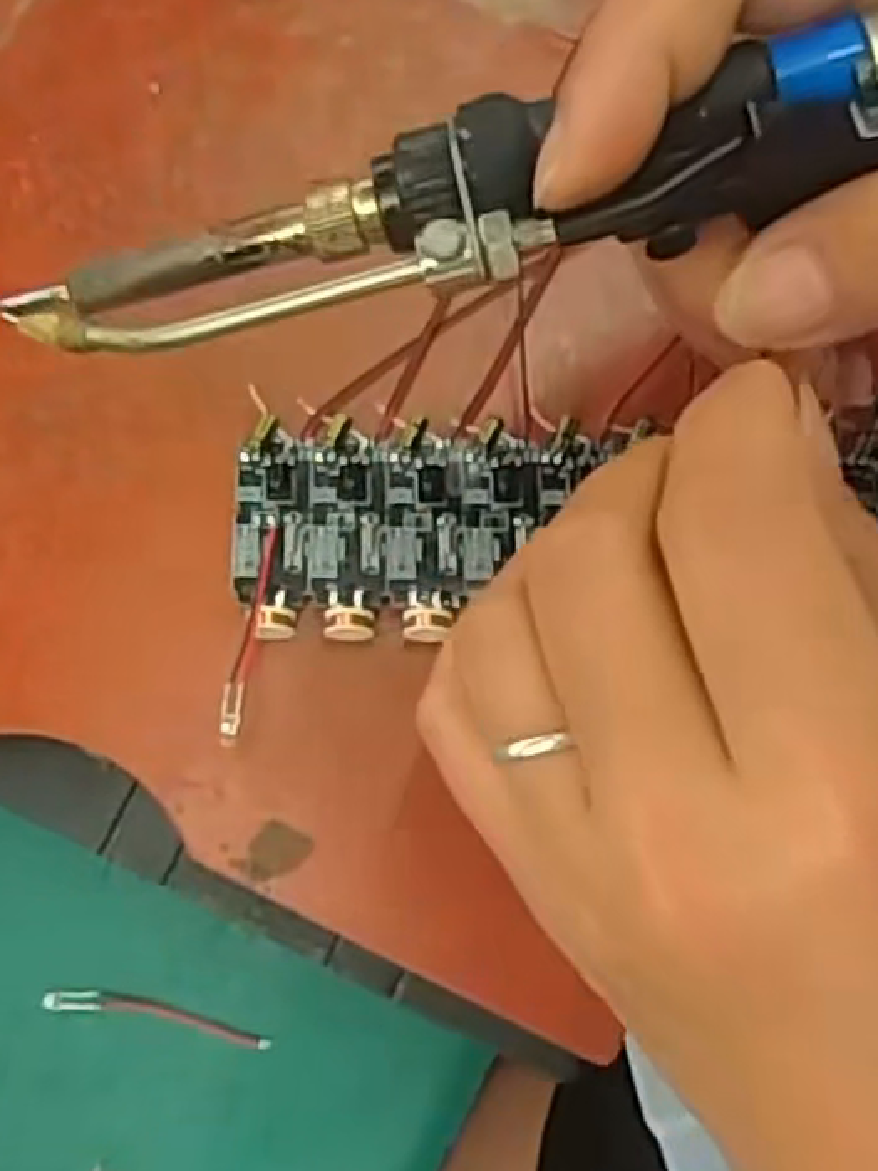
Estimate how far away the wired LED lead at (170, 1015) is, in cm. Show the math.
Endpoints: (43, 996), (269, 1038)
Actual size ~ 5.0 cm
Size in the image = sqrt((269 - 43)**2 + (1038 - 996)**2) = 230 px
Focal length ~ 1210 px
Distance = focal length * actual size / size in the image = 1210 * 5.0 / 230 = 26.3 cm
